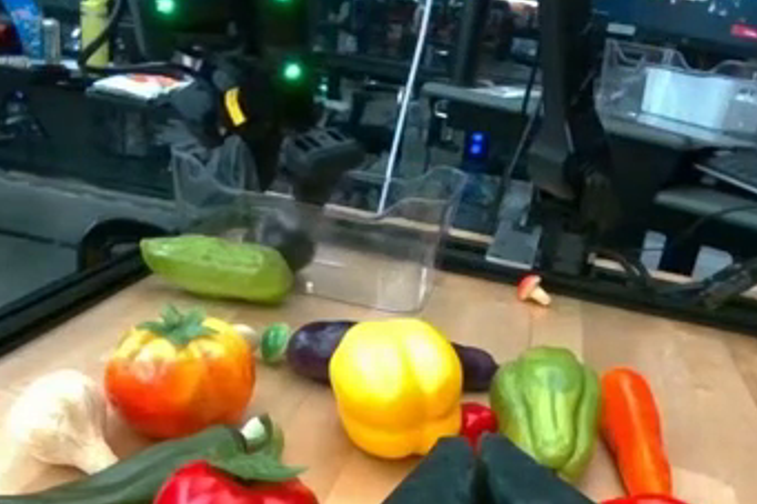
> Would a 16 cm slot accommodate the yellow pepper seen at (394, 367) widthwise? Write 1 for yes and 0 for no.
1
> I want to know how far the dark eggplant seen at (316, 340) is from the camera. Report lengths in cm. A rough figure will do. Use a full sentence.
Seen from the camera, the dark eggplant seen at (316, 340) lies at a depth of 49 cm.
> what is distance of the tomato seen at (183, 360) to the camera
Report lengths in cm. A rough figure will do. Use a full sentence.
The estimated depth of the tomato seen at (183, 360) from the camera is 39 cm.
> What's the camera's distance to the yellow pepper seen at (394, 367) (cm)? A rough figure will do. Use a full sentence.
From the viewpoint of this photo, the yellow pepper seen at (394, 367) is 41 cm away.
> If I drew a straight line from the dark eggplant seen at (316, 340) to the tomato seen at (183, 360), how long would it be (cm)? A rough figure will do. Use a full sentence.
Between the dark eggplant seen at (316, 340) and the tomato seen at (183, 360), the distance is 12 cm.
